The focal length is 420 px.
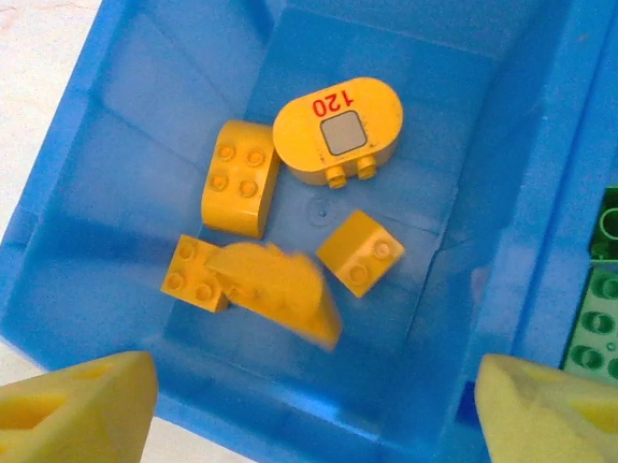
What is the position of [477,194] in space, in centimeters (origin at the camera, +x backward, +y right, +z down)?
(-16.4, 6.6, -1.4)

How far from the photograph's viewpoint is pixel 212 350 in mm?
229

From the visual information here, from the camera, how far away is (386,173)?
0.740 ft

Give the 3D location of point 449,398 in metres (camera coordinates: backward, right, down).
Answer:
(-0.110, 0.037, 0.043)

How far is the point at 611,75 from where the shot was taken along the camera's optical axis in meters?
0.112

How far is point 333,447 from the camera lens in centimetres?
18.0

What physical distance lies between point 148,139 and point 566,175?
0.485 ft

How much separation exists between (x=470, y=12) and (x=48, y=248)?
204mm

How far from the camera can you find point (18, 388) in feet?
0.242

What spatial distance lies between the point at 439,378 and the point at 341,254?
84 millimetres

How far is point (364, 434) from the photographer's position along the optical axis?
0.203m

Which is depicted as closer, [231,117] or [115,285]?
[115,285]

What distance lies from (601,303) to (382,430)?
0.373 feet

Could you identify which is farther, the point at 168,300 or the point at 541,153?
the point at 168,300

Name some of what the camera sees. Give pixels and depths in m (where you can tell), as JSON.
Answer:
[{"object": "tray", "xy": [110, 158], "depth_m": 0.153}, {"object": "blurred yellow brick", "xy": [276, 287]}]

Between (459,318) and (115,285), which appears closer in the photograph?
(459,318)

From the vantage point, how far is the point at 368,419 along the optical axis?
0.698 ft

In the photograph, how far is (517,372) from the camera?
81 millimetres
